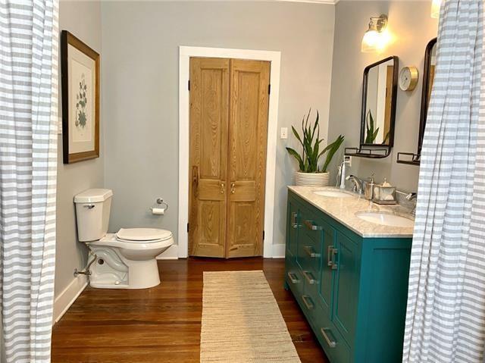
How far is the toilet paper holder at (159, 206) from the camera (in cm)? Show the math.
Edges: (163, 199), (153, 214)
True size: about 18.7 cm
Size in pixels = sqrt((163 - 153)^2 + (214 - 199)^2) = 18 px
Focal length: about 350 px
Distance = focal length * true size / size in pixels = 350 * 18.7 / 18 = 363.6 cm
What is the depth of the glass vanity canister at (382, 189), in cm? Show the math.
Edges: (385, 178), (385, 204)
True size: about 16.8 cm
Size in pixels = 204 - 178 = 26 px
Distance = focal length * true size / size in pixels = 350 * 16.8 / 26 = 226.2 cm
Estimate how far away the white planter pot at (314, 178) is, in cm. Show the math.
Edges: (294, 178), (329, 179)
True size: about 32.0 cm
Size in pixels = sqrt((329 - 294)^2 + (179 - 178)^2) = 35 px
Distance = focal length * true size / size in pixels = 350 * 32.0 / 35 = 320.0 cm
